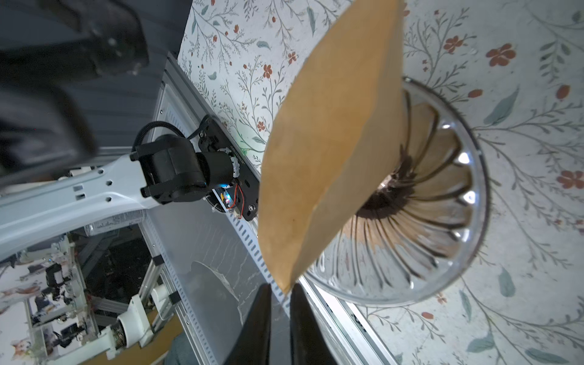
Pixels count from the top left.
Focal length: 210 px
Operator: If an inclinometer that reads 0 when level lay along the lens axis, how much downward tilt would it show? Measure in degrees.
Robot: 55
